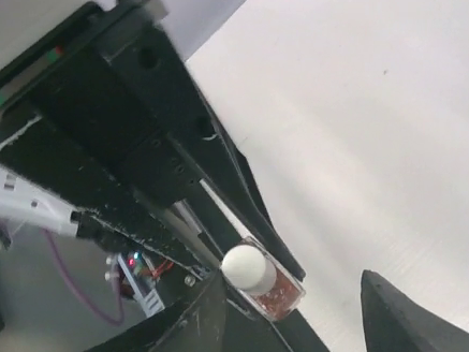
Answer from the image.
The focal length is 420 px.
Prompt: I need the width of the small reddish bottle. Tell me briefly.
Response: About 2 cm across.

